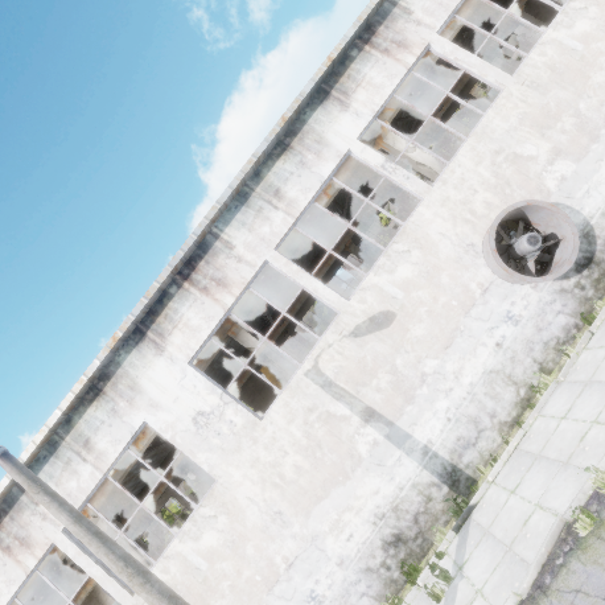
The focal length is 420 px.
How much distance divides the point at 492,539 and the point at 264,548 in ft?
18.0

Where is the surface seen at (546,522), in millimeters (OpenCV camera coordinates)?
(4431, 4057, 7901)

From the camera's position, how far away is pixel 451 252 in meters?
12.2

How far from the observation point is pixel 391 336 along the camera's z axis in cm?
1178

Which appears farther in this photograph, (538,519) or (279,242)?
(279,242)

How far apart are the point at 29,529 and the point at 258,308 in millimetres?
13780

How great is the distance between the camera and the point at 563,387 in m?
10.5

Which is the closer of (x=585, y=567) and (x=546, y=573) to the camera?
(x=585, y=567)

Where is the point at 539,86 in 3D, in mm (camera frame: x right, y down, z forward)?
(6745, -6175, 13177)

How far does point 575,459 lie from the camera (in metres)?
8.43

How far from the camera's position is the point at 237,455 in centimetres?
1116

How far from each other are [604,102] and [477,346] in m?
7.94

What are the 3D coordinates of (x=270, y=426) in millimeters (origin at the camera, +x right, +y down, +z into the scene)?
(-928, 3387, 11307)

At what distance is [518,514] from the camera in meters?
8.73

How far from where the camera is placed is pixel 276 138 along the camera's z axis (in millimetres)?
12691

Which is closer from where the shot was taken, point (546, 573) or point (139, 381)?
point (546, 573)

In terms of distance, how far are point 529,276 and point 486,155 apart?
384 cm

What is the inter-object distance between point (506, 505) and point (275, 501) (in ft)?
17.9

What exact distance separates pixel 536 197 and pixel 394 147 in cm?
547

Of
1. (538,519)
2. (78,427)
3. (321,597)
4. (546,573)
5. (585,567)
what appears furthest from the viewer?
(78,427)

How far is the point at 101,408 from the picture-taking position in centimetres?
1139

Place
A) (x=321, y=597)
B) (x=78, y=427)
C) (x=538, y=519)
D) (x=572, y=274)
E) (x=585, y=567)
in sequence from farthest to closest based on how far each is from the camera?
(x=572, y=274)
(x=78, y=427)
(x=321, y=597)
(x=538, y=519)
(x=585, y=567)

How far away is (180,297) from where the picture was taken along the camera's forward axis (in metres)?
12.0
